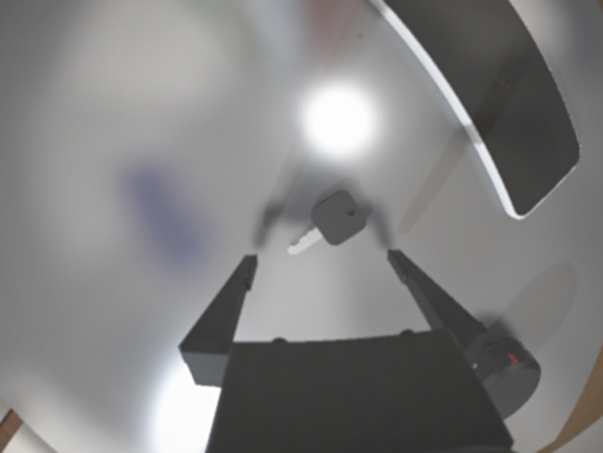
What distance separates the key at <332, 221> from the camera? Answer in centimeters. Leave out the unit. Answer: 14.1
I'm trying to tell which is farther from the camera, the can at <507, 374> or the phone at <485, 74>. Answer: can
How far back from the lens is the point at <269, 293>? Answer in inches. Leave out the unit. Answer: 6.3
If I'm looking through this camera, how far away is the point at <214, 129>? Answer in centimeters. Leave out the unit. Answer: 13.1
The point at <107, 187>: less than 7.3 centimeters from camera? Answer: no
